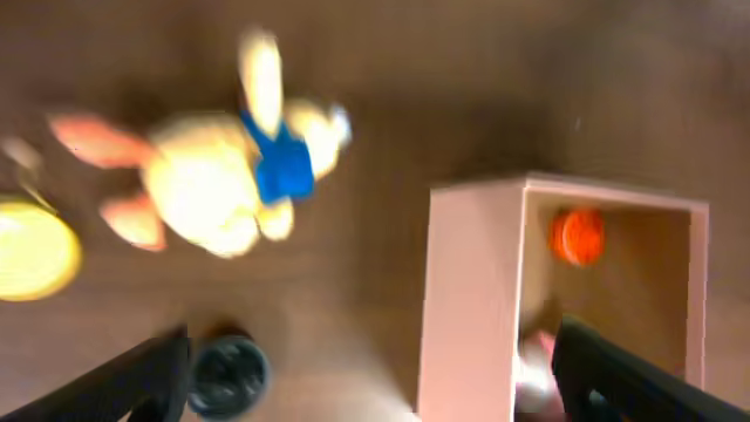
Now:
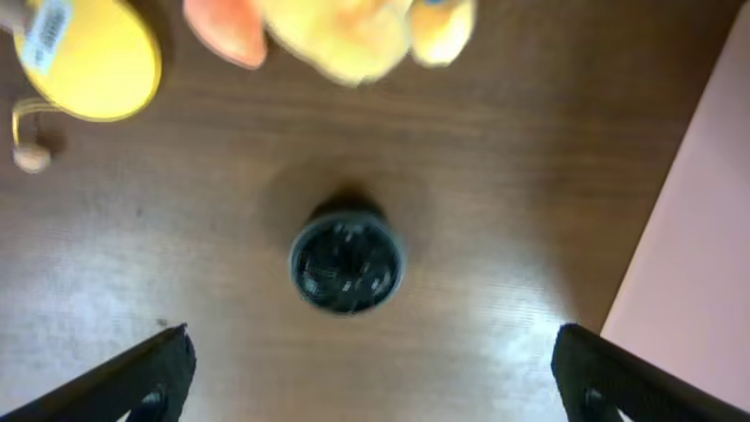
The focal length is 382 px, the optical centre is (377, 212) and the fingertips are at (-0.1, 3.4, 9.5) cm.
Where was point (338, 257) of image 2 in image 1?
[222, 372]
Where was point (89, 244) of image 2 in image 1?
out of view
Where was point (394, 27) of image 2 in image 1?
[250, 227]
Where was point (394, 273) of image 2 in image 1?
[261, 377]
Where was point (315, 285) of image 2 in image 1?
[203, 399]
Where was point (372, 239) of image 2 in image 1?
[244, 355]
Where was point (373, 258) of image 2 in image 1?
[246, 367]
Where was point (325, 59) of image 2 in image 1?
[208, 244]
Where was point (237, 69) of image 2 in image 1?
[143, 252]
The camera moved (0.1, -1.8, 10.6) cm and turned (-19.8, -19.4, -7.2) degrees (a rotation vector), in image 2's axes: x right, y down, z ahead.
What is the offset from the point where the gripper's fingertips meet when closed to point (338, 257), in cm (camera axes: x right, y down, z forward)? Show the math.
Match in image 1: (222, 372)
Lens distortion: small
With the camera's turn undone = (222, 372) rotated by (19.8, 19.4, 7.2) degrees = (357, 215)
Parallax in y = 215 − 257 = -42 px
Pixels from centre = 215 − 212 = 3 px
Depth = (focal length × move down − pixels from centre × move ahead) / parallax = (382 × (-1.8) − 3 × 10.6) / (-42) = (-687.6 − 31.8) / (-42) = -719.4 / (-42) = 17.1 cm
Right of the camera = (x − centre x) × depth / focal length = (338 − 377) × 17.1 / 382 = -1.7 cm
Down from the camera = (y − centre y) × depth / focal length = (257 − 212) × 17.1 / 382 = 2.0 cm
From the fingertips = (right, down, depth) − fingertips = (-1.7, 2.0, 17.1) − (-0.1, 3.4, 9.5) = (-1.6, -1.4, 7.6) cm
Between the fingers? no
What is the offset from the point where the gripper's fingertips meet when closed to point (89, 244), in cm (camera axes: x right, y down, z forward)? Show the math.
Match in image 1: out of view, so can't triangulate
Estimated depth ≈ 18.9 cm
Right of the camera ≈ -14.4 cm
Down from the camera ≈ 1.6 cm
From the fingertips = (right, down, depth) − fingertips = (-14.4, 1.6, 18.9) − (-0.1, 3.4, 9.5) = (-14.3, -1.8, 9.4) cm
Between the fingers? no
